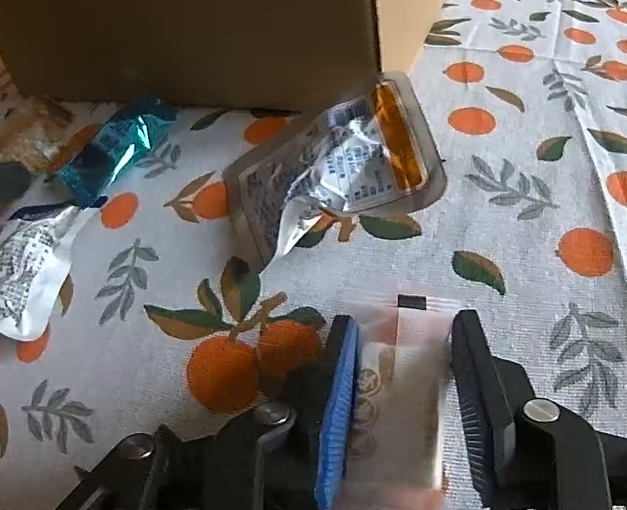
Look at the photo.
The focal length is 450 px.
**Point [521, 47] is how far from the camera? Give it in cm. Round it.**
21cm.

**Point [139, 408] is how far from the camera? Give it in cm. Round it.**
13cm.

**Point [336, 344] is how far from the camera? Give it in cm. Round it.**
11cm.

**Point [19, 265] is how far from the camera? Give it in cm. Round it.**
16cm.

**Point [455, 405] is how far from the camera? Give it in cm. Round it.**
11cm.

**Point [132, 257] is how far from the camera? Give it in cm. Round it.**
17cm.

